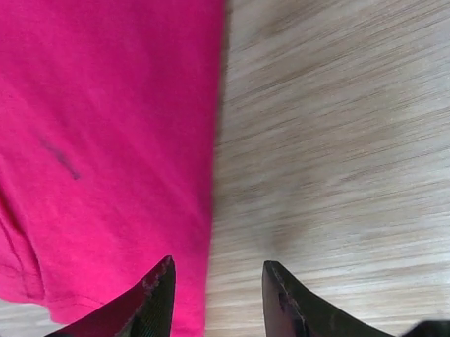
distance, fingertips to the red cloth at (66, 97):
8 cm.
